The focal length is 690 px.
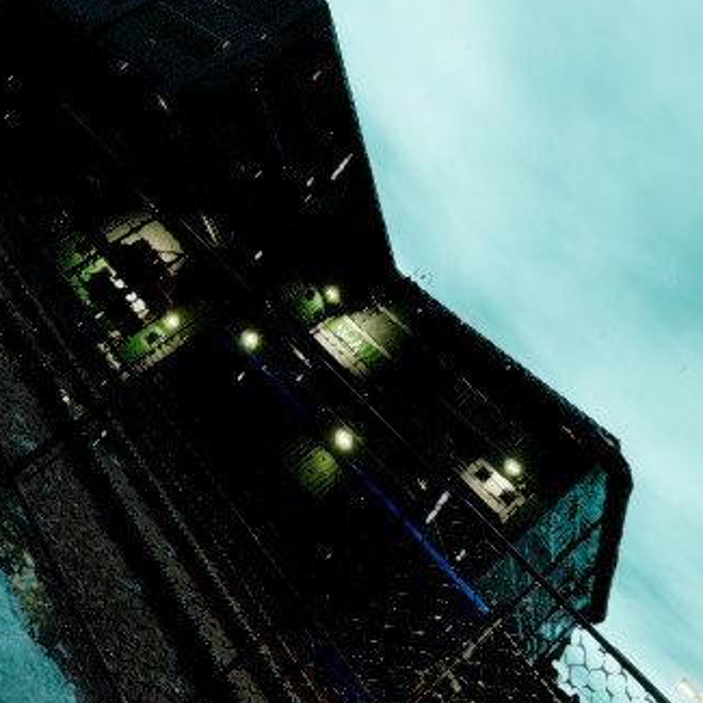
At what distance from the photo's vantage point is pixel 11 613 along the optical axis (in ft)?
11.7

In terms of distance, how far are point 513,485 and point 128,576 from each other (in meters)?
27.5

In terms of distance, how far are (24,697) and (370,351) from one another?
34397 mm

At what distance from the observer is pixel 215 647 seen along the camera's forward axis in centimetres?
647

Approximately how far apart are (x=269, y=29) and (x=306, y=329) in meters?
13.9

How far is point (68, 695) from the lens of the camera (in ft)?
11.4

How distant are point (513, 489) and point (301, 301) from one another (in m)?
15.2

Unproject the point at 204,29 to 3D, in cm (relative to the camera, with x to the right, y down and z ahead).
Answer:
(-609, -1358, 2904)

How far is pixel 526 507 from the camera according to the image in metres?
30.1

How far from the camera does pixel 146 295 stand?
19816 mm

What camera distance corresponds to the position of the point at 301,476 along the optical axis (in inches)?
969

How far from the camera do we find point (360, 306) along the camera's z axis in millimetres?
39622

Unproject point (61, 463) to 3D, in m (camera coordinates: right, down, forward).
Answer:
(-2.39, 0.92, 5.91)

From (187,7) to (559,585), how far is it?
119ft

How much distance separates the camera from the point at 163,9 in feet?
102

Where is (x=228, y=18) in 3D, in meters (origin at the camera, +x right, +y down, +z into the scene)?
(-5.18, -14.26, 29.47)

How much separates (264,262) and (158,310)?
14.1 meters

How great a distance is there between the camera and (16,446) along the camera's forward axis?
210 inches
